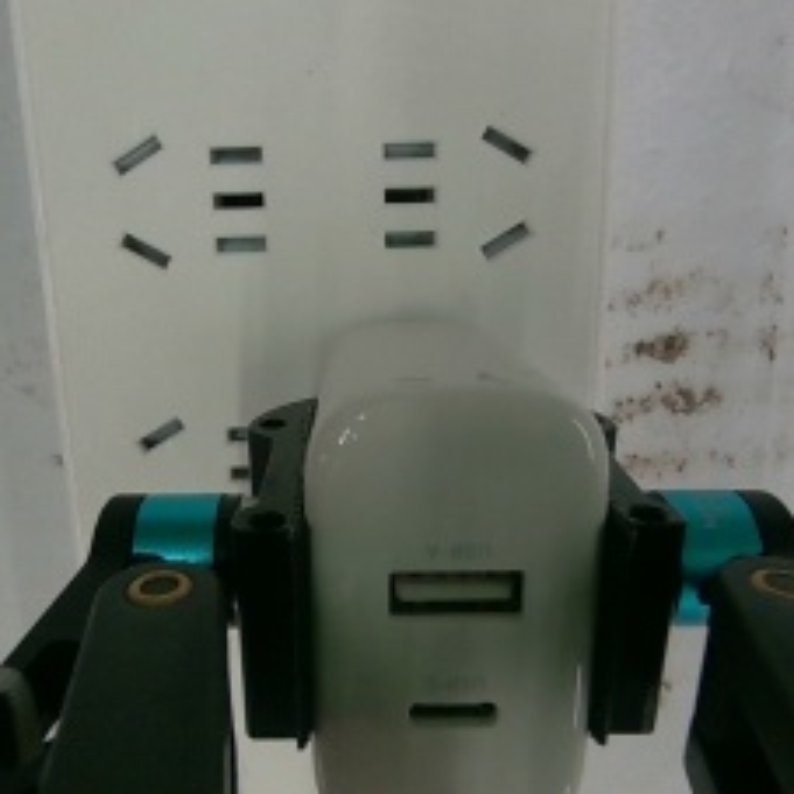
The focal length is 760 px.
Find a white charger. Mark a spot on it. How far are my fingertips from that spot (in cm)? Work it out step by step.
Where the fingertips would meet: pixel (405, 463), depth ≈ 11.2 cm
White charger: pixel (456, 466), depth ≈ 7.6 cm
Ahead = object depth - fingertip depth = 7.6 - 11.2 = -3.6 cm
Right of the fingertips ≈ 0.2 cm
Down from the fingertips ≈ -0.2 cm
Straight-line distance = √(ahead² + right² + down²) = √((-3.6)² + 0.2² + (-0.2)²) = 3.6 cm
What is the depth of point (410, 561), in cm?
7.9
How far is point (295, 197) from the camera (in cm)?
11.1
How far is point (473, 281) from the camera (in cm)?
11.5
